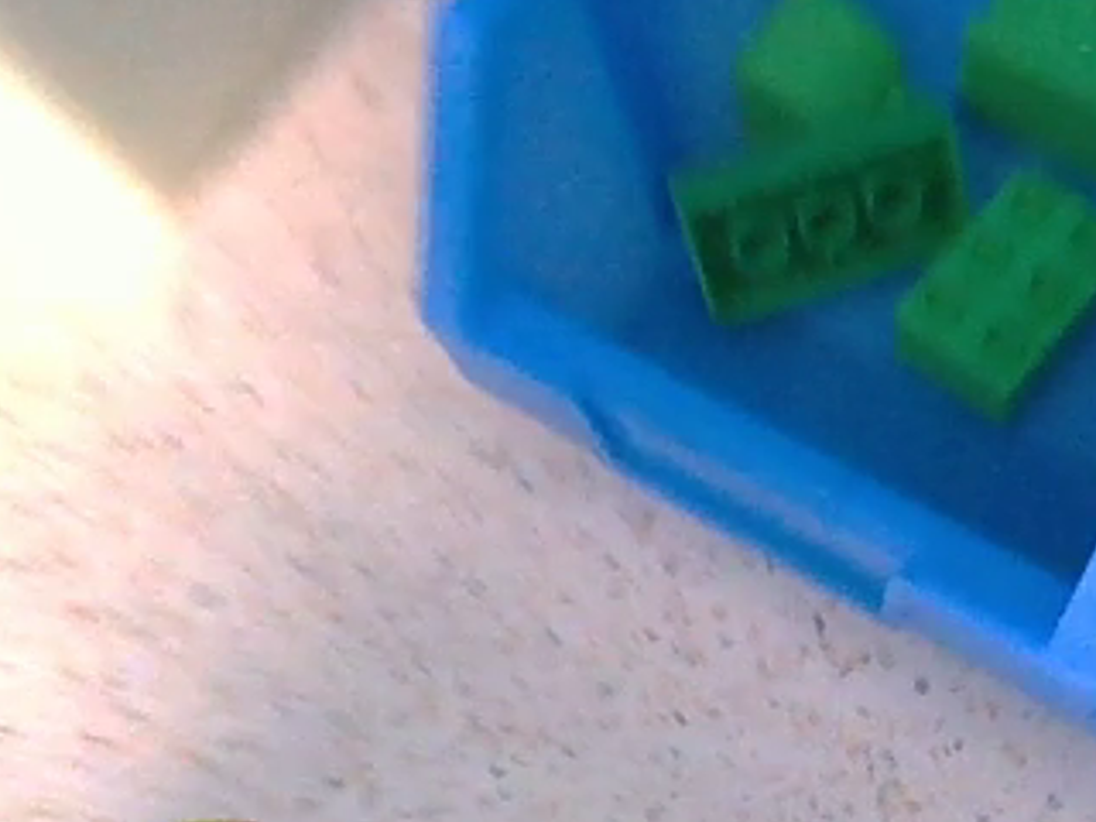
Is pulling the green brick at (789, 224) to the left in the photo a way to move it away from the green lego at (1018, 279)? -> Yes.
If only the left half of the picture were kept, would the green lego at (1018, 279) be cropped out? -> Yes.
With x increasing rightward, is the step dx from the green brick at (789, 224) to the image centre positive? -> No.
